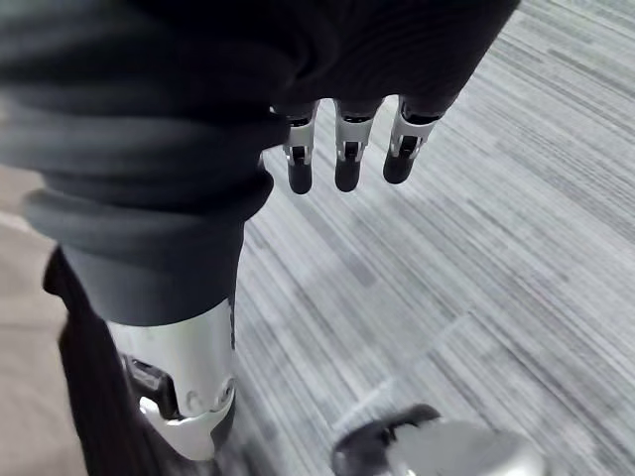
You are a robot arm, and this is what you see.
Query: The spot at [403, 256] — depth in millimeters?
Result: 586 millimetres
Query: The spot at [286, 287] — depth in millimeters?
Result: 618 millimetres
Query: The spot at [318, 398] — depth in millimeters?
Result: 534 millimetres
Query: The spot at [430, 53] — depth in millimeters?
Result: 57 millimetres
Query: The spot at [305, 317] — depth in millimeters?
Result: 587 millimetres
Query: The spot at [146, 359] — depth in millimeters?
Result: 68 millimetres
